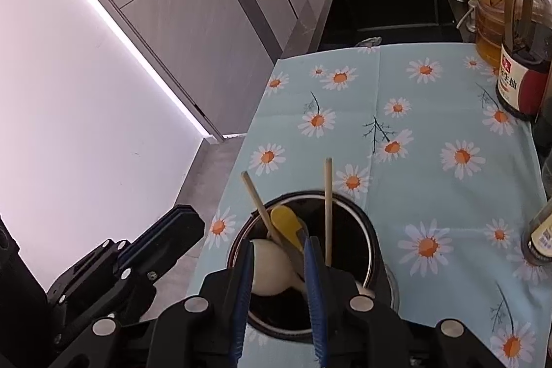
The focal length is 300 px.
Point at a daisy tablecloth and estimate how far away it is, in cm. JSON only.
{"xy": [427, 143], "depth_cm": 37.4}
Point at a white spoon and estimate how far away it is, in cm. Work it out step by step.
Position in the image: (272, 270)
Edge pixels: (277, 244), (277, 294)
Size in the image = 294 - 244 = 50 px
Actual size ≈ 3.7 cm
Depth = focal length × actual size / size in the image = 300 × 3.7 / 50 = 22.2 cm
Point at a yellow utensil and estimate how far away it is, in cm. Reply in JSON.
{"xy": [287, 226], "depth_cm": 22.0}
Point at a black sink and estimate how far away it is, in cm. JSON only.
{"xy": [388, 10], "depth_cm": 79.8}
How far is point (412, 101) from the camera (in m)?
0.422
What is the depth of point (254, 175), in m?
0.470
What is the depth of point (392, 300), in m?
0.282
